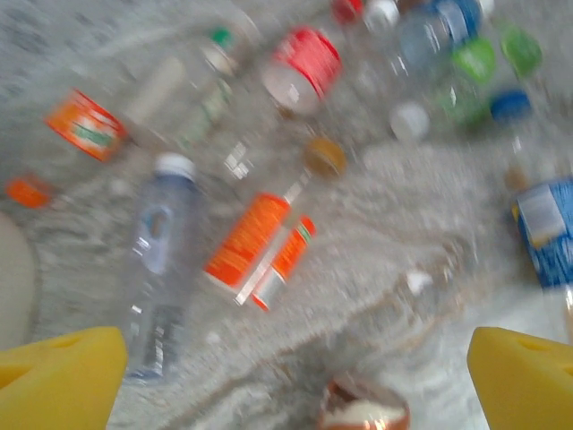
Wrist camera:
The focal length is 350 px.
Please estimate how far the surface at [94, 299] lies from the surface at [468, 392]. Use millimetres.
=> 319
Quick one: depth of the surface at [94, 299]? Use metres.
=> 0.305
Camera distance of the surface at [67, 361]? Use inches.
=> 2.8
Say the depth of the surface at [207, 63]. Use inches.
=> 13.6
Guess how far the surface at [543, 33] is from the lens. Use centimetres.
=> 38.1
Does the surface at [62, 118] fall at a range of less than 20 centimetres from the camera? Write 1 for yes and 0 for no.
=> 0
